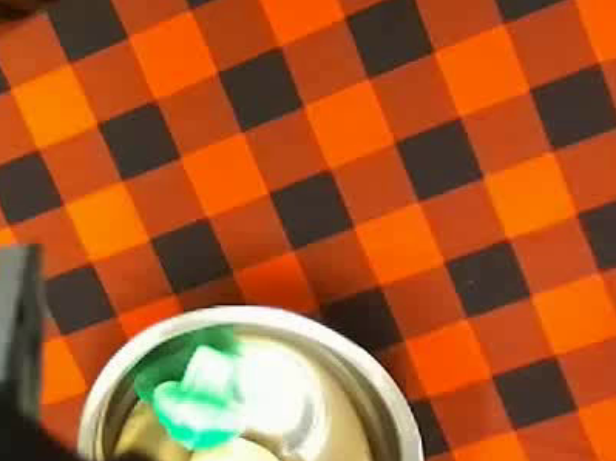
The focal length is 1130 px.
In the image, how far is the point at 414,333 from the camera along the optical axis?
0.729m

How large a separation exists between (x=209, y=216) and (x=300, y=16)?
0.450 feet

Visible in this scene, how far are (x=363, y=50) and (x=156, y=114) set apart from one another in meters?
0.130

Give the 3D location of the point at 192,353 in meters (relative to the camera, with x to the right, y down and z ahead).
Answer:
(-0.075, 0.078, 0.723)

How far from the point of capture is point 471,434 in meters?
0.750

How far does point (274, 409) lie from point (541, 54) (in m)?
0.270

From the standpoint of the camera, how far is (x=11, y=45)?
0.672 metres

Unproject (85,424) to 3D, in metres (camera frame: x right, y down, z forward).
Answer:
(-0.137, 0.119, 0.691)

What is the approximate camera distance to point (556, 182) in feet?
2.277

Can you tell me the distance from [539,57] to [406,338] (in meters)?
0.190

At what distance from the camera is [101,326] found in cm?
73.4

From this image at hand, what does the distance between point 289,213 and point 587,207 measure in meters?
0.174

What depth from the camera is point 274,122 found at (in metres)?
0.685

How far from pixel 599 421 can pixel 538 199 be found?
5.91 inches

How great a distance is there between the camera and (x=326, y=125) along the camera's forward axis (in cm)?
68.5

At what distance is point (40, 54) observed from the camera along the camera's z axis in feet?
2.211

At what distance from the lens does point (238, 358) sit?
0.710 m

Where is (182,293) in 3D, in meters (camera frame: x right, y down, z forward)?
(-0.081, 0.040, 0.724)
